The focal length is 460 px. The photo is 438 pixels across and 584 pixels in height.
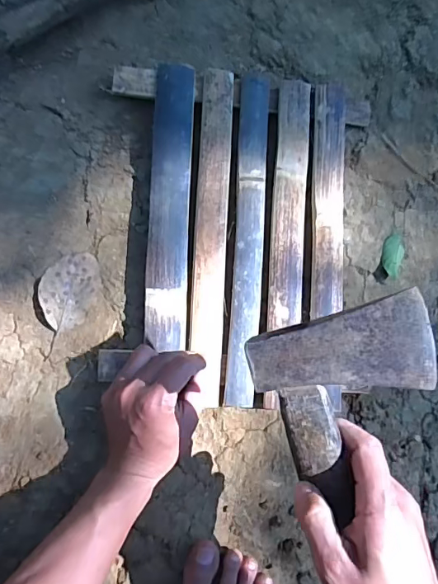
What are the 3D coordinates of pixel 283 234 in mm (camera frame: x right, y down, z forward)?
(68, -60, 489)

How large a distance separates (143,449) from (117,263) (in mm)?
199

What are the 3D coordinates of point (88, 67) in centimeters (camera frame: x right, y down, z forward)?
(-14.5, -24.9, 52.2)

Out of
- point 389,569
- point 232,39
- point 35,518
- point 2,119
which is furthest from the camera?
point 232,39

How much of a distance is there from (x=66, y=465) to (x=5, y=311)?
16.7cm

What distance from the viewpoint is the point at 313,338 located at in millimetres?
313

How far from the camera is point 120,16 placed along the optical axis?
1.752ft

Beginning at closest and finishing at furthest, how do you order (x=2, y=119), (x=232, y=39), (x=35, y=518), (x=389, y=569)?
(x=389, y=569) → (x=35, y=518) → (x=2, y=119) → (x=232, y=39)

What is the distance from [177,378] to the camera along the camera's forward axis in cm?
39.4

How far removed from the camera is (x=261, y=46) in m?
0.557

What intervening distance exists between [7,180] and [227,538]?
1.428 ft

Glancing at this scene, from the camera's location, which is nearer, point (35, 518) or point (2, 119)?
point (35, 518)

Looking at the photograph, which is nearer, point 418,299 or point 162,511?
point 418,299

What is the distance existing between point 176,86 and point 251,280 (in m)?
0.215

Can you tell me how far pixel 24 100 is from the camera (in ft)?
1.650

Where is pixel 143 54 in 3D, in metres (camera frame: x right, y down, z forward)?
(-0.085, -0.269, 0.534)

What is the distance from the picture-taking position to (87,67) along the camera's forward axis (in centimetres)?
52.2

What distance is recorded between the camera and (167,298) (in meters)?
0.464

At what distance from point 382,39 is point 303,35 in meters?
0.099

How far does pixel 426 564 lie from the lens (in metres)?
0.294

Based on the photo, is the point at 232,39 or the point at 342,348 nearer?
the point at 342,348

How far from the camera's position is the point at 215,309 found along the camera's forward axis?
0.472 meters

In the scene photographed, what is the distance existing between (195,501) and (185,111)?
402 millimetres
